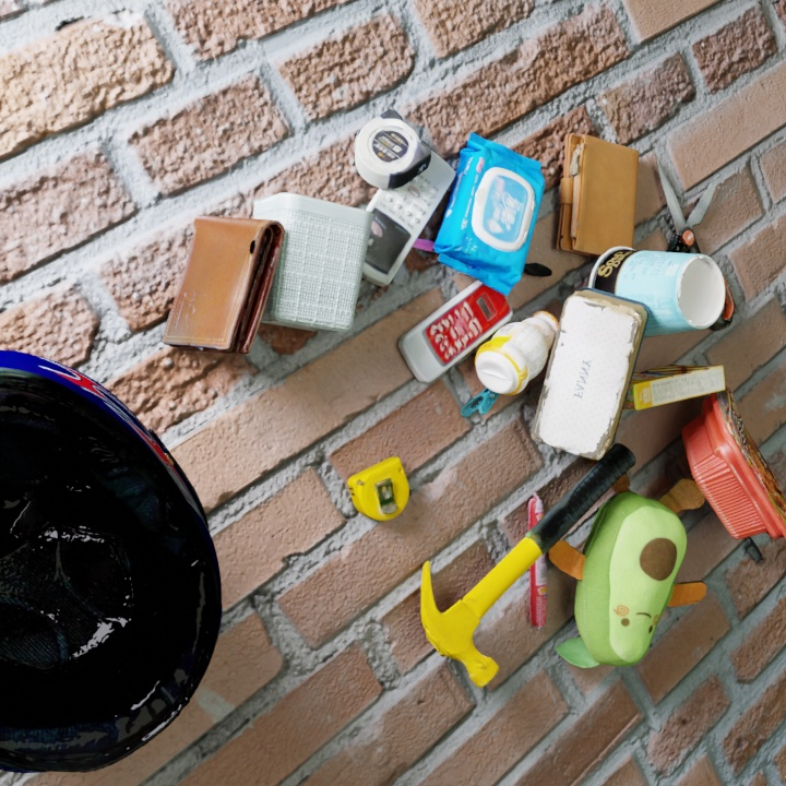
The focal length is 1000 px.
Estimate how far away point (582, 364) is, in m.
1.028
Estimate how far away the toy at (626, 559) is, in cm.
113.2
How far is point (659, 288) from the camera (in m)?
1.039
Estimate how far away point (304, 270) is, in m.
0.870
